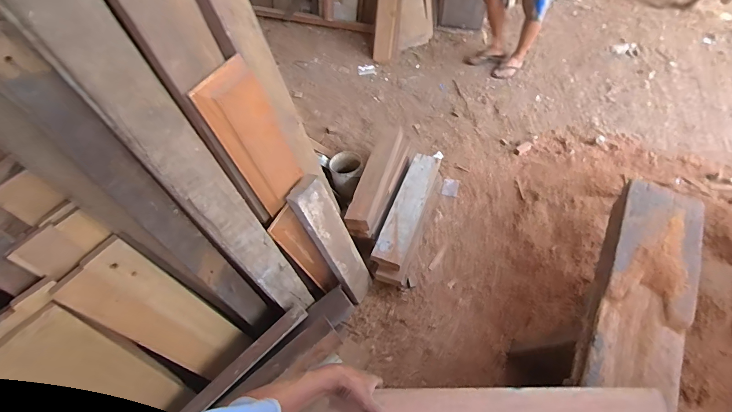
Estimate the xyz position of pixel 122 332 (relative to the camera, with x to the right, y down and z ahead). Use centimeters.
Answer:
(-69.6, 36.1, 99.4)

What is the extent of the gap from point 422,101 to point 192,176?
189.3 cm

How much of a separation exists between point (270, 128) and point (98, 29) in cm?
46.6

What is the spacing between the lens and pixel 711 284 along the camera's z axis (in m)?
1.120

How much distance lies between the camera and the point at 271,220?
3.764ft

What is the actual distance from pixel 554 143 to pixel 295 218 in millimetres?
1658

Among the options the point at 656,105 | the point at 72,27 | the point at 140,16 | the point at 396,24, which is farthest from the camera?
the point at 396,24

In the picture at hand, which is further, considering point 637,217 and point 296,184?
point 296,184

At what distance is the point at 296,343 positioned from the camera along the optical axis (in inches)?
47.10

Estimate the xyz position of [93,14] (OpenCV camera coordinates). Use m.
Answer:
(-0.459, -0.321, 0.585)

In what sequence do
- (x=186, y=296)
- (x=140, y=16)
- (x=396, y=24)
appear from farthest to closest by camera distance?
(x=396, y=24) > (x=186, y=296) > (x=140, y=16)

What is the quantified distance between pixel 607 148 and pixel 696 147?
499mm

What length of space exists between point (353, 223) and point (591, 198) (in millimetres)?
1137

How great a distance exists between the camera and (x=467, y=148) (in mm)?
2092

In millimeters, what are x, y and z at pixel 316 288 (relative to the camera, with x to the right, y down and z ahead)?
(-207, 342, 1443)

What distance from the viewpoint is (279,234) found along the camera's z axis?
1.171 m

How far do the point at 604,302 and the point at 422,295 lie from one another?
810 millimetres

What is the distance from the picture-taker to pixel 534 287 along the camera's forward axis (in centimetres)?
142.4

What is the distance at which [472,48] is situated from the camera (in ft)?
8.382

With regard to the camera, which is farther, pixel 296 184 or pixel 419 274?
pixel 419 274

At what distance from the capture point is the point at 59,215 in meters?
0.871

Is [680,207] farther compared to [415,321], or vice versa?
[415,321]

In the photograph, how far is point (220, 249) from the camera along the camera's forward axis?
3.607 ft
